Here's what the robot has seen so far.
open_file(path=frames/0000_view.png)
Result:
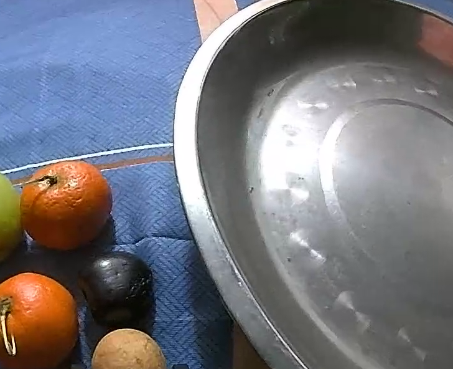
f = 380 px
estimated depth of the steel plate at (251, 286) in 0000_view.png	0.11 meters
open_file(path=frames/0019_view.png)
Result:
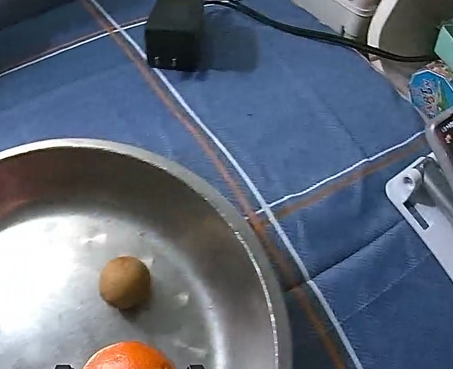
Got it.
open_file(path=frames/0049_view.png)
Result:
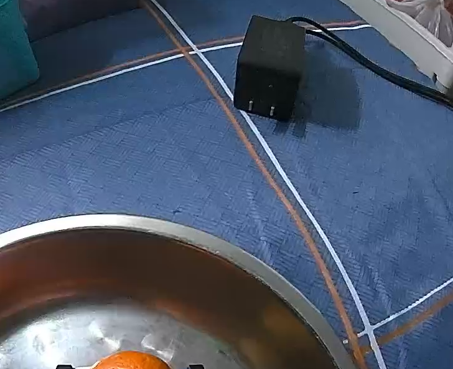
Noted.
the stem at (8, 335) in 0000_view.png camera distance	0.10 meters
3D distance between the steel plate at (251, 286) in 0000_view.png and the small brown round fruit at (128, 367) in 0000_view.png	0.04 meters
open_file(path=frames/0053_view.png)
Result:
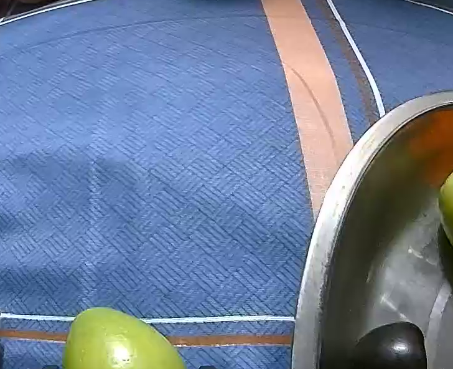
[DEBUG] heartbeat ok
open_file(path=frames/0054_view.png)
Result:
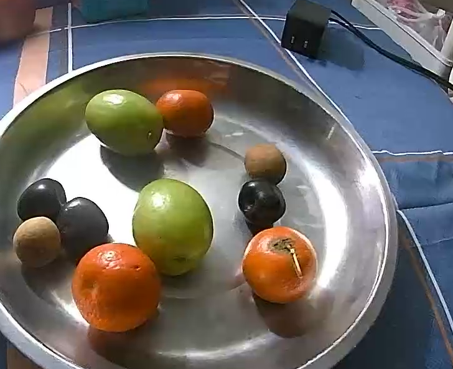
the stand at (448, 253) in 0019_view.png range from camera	0.22 meters
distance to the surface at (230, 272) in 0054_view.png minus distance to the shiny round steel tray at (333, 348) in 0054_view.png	0.05 meters
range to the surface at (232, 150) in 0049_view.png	0.22 meters
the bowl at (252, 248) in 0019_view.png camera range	0.17 meters
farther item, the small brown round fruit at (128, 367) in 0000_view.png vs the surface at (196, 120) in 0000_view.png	the surface at (196, 120) in 0000_view.png
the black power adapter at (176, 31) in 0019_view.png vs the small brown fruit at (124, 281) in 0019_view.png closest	the small brown fruit
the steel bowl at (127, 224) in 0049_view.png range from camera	0.15 meters
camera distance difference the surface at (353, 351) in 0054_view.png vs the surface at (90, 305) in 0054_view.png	0.03 meters
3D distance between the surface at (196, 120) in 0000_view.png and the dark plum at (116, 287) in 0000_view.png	0.07 meters
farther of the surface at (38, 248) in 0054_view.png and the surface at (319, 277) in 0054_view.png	the surface at (319, 277) in 0054_view.png
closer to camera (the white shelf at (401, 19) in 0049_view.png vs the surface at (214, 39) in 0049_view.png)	the surface at (214, 39) in 0049_view.png
